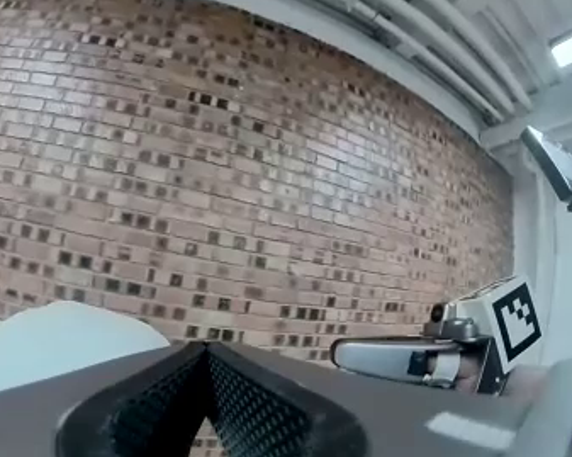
How far is the surface at 348,267 from where the picture was taken (centimetres)? Format: JSON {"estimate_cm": 120.7}
How far is the surface at 382,104 from where the picture was taken (centimetres)? Format: JSON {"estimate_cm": 143.5}
How far is the surface at 216,304 from where the picture was taken (centimetres)? Format: JSON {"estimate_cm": 90.3}
How far is the surface at 112,209 from where the picture was taken (centimetres)? Format: JSON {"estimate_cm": 73.8}
How far is the surface at 97,192 from where the picture was taken (centimetres)? Format: JSON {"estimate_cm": 71.3}
How far is the surface at 112,89 from where the picture was taken (centimetres)? Format: JSON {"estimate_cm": 74.9}
